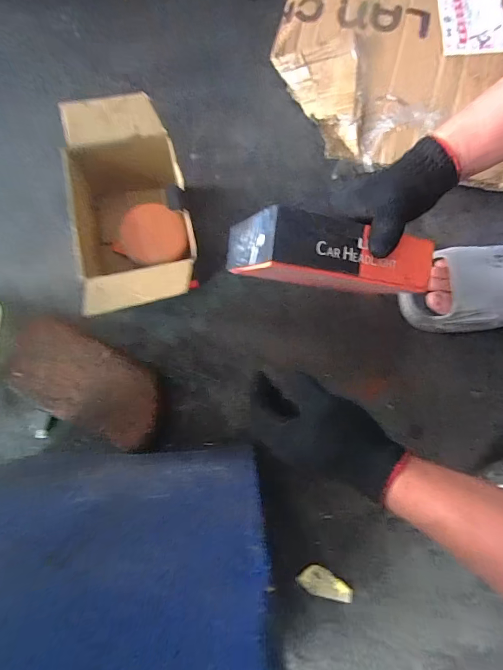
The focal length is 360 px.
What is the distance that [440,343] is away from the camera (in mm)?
547

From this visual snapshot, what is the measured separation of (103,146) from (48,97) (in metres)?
0.29

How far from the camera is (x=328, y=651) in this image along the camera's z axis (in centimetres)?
49.9

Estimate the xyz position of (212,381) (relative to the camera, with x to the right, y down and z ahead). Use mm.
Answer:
(-58, 68, 549)

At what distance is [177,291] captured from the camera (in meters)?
0.41

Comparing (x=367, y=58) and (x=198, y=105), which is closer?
(x=367, y=58)

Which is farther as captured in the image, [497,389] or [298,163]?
[298,163]

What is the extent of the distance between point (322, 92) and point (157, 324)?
0.47 metres

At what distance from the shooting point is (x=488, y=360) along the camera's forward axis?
0.55m

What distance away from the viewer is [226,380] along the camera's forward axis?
0.55 metres

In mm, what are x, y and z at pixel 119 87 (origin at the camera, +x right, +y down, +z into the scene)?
(-237, -443, 620)

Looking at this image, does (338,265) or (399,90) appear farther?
(399,90)

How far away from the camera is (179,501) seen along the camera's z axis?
0.28m

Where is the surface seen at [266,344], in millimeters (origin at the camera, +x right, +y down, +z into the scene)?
(24, 13, 555)

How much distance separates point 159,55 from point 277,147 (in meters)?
0.30

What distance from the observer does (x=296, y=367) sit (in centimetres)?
54.7

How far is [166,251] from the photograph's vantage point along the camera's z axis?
0.53m

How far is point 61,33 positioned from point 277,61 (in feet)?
1.35

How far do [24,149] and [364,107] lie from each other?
1.950ft

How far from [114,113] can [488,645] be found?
0.88 metres

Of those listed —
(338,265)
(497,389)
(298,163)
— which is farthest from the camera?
(298,163)

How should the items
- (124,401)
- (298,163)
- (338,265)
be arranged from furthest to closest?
(298,163)
(124,401)
(338,265)

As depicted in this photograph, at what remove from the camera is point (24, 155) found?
62.8 centimetres
